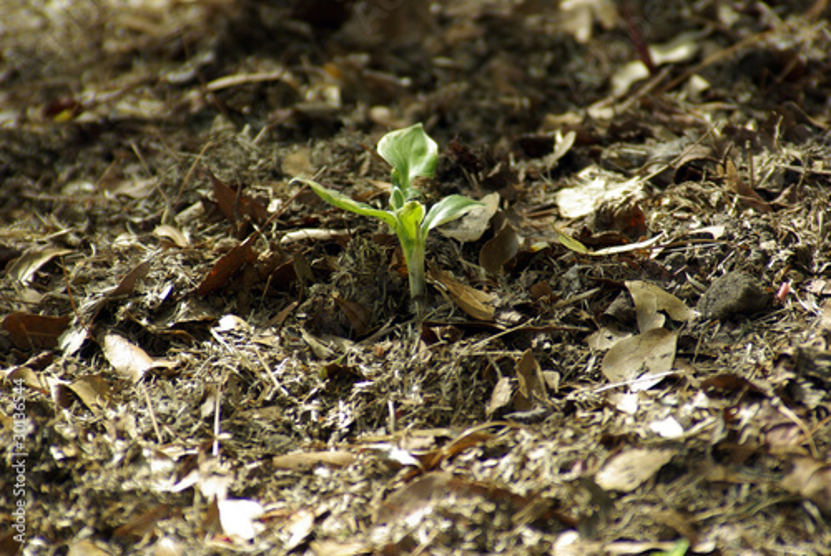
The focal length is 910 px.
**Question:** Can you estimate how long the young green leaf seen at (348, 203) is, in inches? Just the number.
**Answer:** 2.3

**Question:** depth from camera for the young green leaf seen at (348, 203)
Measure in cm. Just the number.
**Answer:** 48.3

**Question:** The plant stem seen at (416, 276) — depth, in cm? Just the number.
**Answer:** 51.3

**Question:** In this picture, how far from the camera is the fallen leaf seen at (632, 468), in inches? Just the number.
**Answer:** 16.8

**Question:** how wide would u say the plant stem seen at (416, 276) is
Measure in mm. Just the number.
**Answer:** 8

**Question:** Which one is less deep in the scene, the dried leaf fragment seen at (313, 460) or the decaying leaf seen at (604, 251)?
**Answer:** dried leaf fragment

